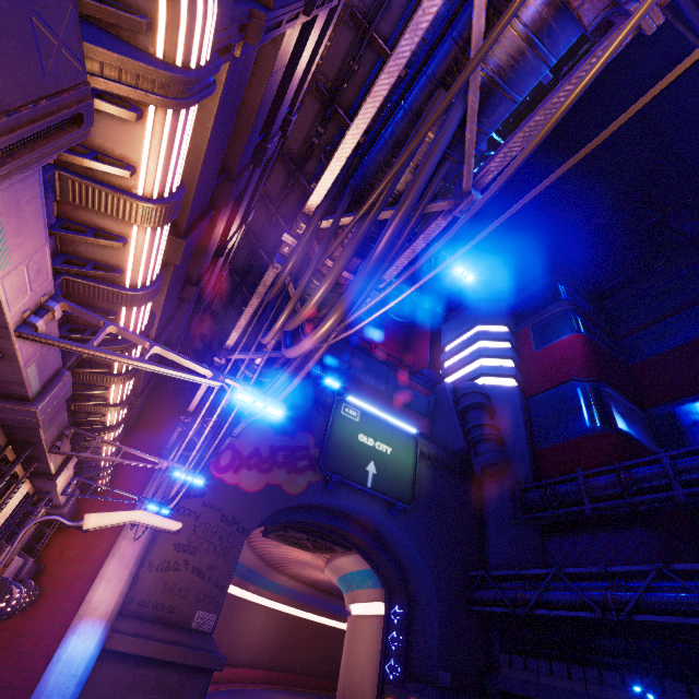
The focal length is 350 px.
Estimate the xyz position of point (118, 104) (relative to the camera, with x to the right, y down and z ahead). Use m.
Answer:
(-2.22, -2.36, 3.37)

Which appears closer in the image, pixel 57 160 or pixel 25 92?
pixel 25 92

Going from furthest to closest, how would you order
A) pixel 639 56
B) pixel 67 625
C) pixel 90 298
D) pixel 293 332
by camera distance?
1. pixel 639 56
2. pixel 67 625
3. pixel 293 332
4. pixel 90 298

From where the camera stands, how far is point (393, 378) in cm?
3197

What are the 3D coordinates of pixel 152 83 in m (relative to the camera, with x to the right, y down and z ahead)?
(-1.78, -2.40, 3.15)

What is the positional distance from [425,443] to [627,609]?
46.3 feet

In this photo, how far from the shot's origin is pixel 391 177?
4.35 meters

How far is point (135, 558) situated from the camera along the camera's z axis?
541 inches

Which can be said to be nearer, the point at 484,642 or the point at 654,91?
the point at 654,91

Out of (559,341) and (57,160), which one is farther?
(559,341)

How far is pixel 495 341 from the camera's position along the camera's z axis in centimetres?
3916

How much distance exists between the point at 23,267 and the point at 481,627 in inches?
1165

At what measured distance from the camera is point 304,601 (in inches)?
2087

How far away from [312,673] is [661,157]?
94609 mm

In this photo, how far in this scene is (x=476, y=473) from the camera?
26422 mm

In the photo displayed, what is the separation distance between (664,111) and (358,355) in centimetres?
5589

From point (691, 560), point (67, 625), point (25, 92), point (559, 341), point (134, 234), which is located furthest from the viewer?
point (559, 341)

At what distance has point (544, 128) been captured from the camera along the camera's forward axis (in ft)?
8.45

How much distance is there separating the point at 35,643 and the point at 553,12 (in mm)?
23854

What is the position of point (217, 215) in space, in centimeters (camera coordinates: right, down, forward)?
(-423, -430, 1123)

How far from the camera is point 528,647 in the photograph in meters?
20.2

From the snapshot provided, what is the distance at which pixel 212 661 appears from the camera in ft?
47.8

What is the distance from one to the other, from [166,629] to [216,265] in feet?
52.7
